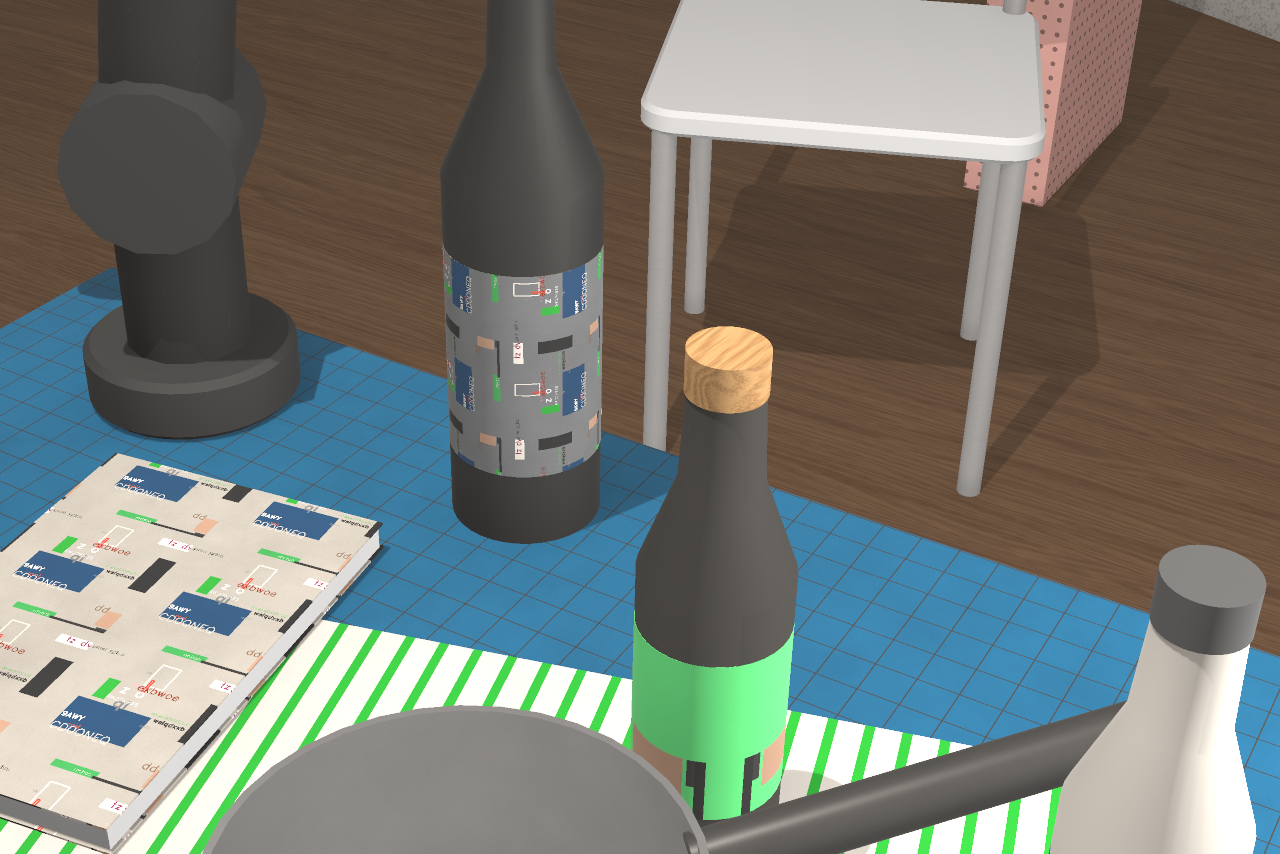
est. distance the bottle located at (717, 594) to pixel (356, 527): 30 cm
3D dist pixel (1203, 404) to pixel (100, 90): 181 cm
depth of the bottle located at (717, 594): 67 cm
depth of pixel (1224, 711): 55 cm
